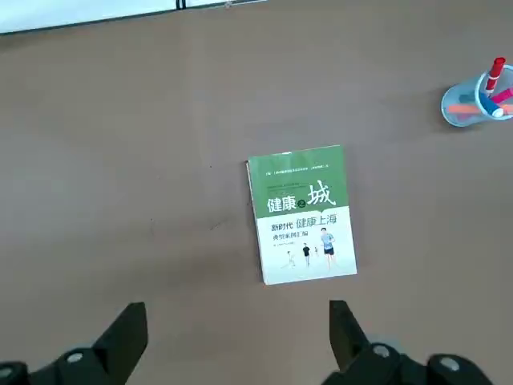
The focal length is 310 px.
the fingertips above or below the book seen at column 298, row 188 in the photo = below
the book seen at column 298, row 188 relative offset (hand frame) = right by 82 millimetres, up by 17 millimetres and forward by 420 millimetres
